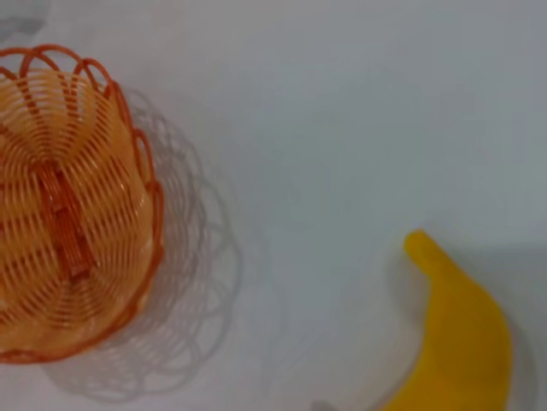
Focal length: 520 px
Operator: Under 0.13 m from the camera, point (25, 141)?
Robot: nope
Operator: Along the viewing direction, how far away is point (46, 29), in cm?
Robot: 36.5 cm
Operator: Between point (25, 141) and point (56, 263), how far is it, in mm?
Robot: 83 mm
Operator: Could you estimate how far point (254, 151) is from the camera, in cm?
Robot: 29.2 cm
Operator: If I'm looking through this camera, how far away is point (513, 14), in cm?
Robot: 30.3 cm
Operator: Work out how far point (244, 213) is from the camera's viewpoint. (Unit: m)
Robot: 0.274 m
